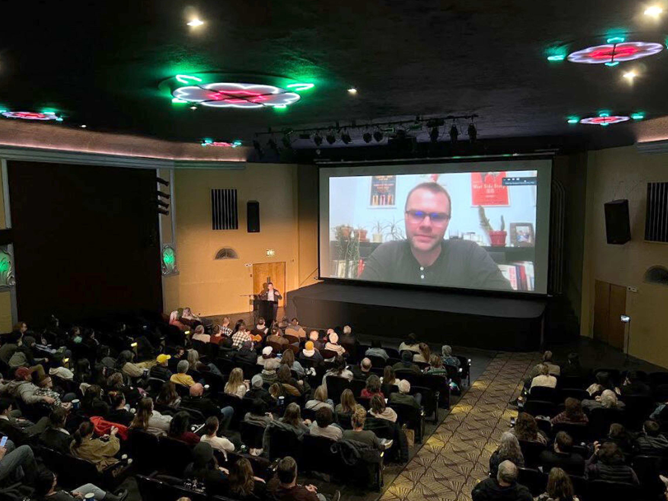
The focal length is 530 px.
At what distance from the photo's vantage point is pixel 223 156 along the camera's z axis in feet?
50.3

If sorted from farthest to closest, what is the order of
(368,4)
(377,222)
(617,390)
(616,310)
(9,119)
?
(377,222), (616,310), (9,119), (617,390), (368,4)

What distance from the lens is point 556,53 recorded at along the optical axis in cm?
530

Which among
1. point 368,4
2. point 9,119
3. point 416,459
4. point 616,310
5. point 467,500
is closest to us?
point 368,4

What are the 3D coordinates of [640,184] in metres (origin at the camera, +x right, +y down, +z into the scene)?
(5.88, -1.26, 10.18)

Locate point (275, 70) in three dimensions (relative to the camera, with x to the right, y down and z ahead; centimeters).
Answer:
(-66, -203, 595)

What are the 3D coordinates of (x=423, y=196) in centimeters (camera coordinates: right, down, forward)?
(231, -138, 1362)

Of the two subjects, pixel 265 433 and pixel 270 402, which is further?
pixel 270 402

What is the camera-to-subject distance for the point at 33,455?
4.36 m

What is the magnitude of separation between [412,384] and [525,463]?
2.56 meters

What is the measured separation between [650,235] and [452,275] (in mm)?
4697

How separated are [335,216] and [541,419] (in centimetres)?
994

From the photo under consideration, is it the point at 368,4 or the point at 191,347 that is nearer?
the point at 368,4

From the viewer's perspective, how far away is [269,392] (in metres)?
6.45

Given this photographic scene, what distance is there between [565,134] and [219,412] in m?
9.92

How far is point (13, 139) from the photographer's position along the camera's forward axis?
10.8 meters

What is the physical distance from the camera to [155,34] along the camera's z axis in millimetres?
4672

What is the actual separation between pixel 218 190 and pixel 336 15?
1152 cm

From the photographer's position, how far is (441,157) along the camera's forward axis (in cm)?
1327

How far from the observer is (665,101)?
7.68 m

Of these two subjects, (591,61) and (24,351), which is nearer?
(591,61)

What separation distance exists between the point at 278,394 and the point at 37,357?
4.59 m

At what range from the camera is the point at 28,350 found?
8.00 meters
